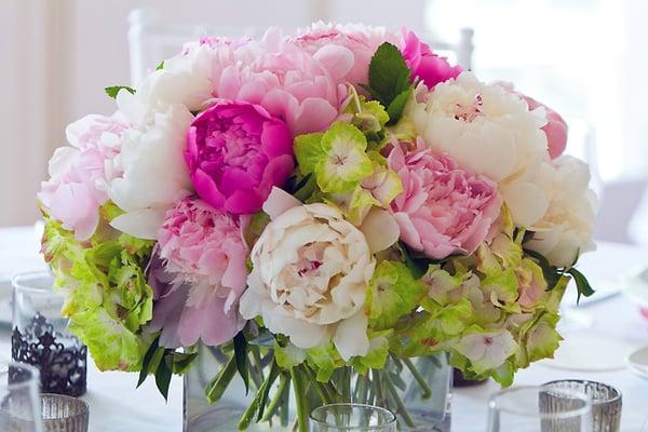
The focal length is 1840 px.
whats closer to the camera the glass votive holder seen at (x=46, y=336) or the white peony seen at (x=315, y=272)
white peony
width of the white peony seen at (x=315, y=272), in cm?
9.2
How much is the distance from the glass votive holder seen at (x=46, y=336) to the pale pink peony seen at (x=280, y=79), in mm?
387
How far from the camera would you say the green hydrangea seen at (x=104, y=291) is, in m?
1.262
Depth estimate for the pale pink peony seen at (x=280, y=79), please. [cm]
125.1
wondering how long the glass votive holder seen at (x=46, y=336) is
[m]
0.108
